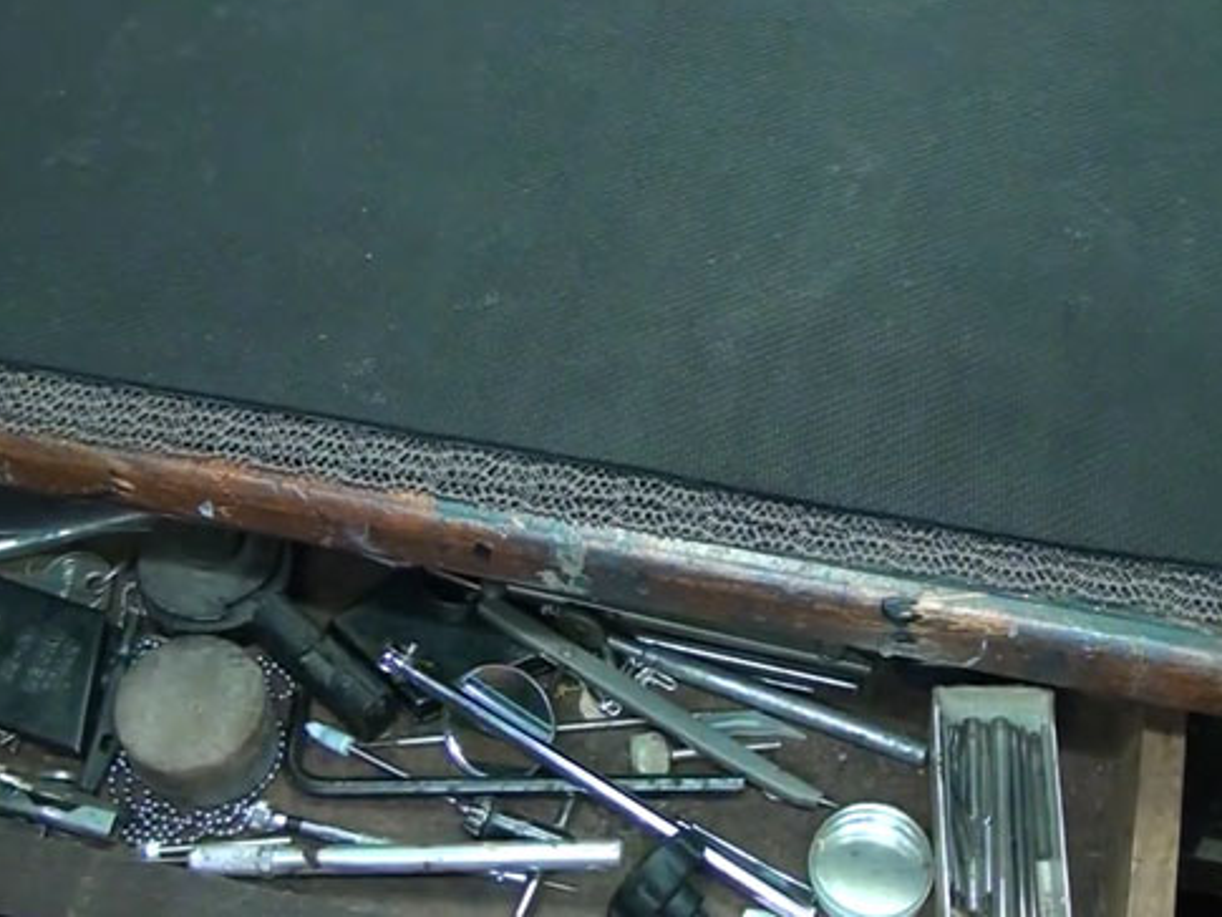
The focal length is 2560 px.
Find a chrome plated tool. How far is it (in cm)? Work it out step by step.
Position in the image: (406, 860)
Edge pixels: (185, 860), (623, 855)
Apparent span = sqrt((623 - 185)**2 + (860 - 855)**2) = 438 px
Actual span ~ 12.5 cm
Distance from the camera = focal length * actual span / apparent span = 2560 * 12.5 / 438 = 73.1 cm
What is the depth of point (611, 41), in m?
0.77
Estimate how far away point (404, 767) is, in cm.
76.0
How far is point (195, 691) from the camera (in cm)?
74.1
